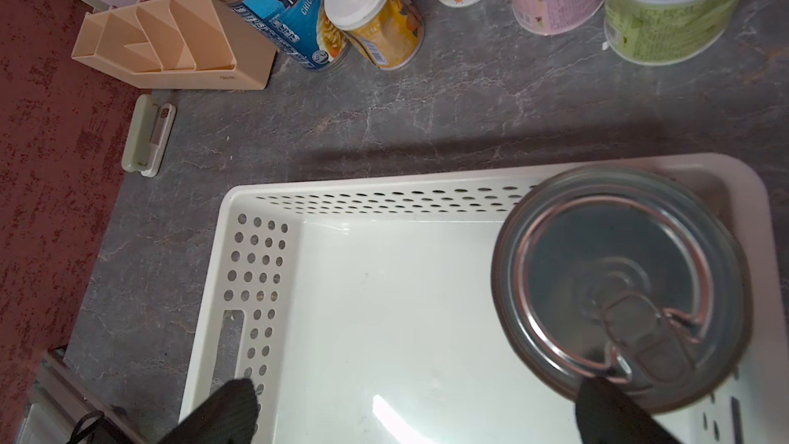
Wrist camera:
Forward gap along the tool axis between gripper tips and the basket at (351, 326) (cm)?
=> 16.5 cm
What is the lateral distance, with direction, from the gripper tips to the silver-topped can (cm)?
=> Right: 7.9 cm
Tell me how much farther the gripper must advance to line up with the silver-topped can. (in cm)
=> 4.4 cm
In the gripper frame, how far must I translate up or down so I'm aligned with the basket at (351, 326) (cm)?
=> Down: 14.0 cm
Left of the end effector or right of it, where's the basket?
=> Left
